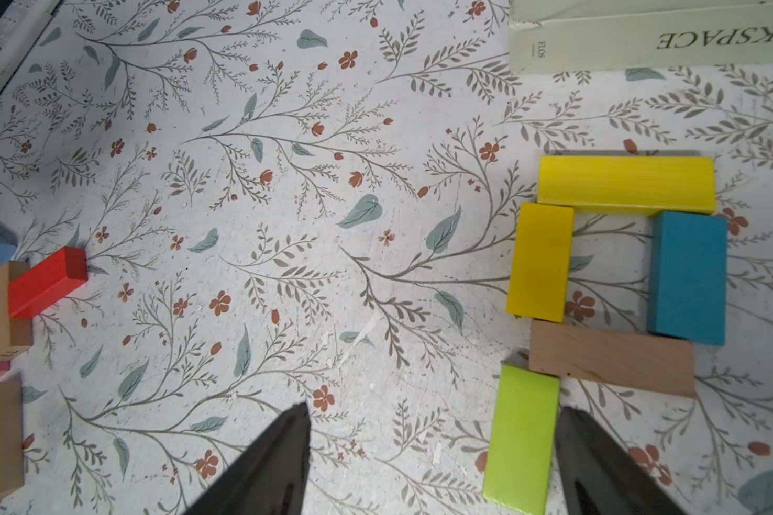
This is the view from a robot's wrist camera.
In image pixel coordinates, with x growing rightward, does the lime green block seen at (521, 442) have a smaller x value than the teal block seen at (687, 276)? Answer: Yes
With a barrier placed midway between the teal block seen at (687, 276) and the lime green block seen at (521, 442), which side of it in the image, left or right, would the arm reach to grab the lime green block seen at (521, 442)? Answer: Left
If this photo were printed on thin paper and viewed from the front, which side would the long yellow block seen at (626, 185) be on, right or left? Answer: Right
